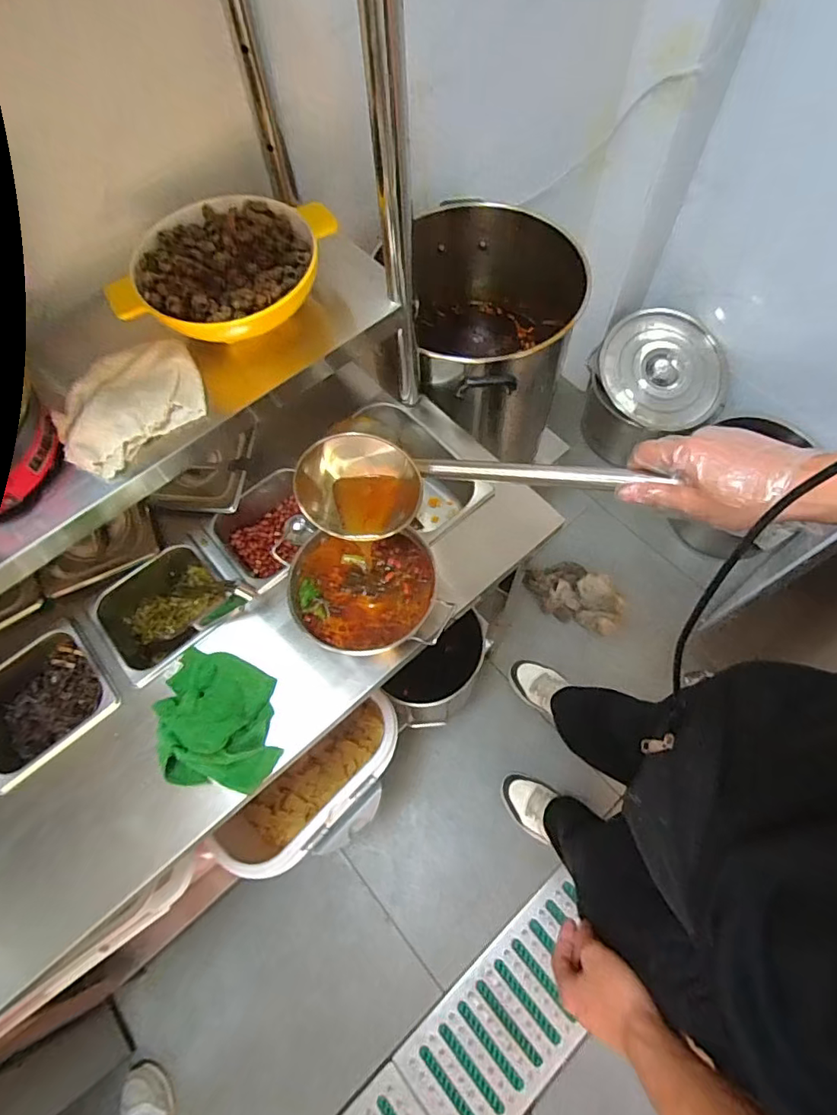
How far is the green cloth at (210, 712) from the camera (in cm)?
65.8
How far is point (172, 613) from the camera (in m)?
0.735
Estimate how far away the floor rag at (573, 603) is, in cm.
151.3
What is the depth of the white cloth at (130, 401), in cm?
60.9
